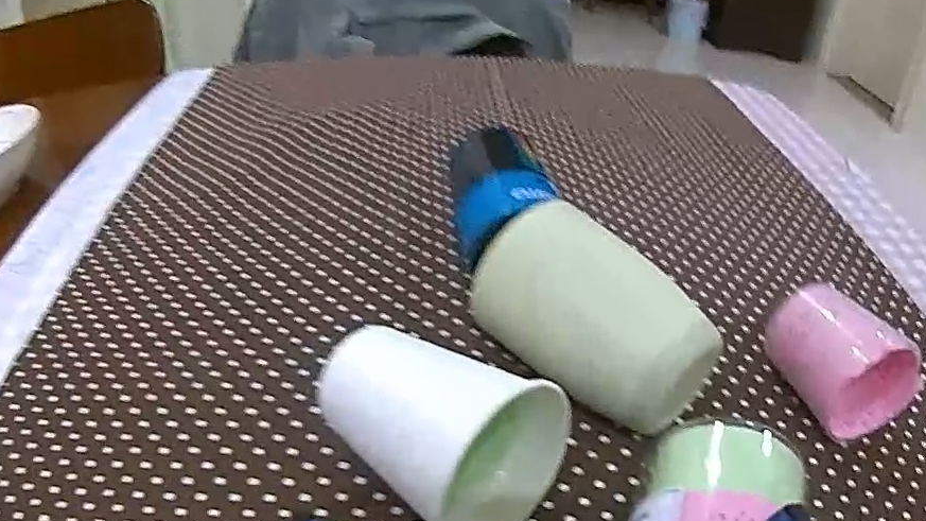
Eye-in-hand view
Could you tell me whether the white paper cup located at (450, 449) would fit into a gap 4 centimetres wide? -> No
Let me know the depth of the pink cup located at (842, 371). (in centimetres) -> 29.6 centimetres
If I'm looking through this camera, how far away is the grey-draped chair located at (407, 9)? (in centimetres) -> 87.5 centimetres
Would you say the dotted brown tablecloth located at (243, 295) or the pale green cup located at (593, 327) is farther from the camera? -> The dotted brown tablecloth
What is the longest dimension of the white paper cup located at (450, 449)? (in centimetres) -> 10.6 centimetres
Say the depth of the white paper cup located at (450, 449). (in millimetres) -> 217 millimetres
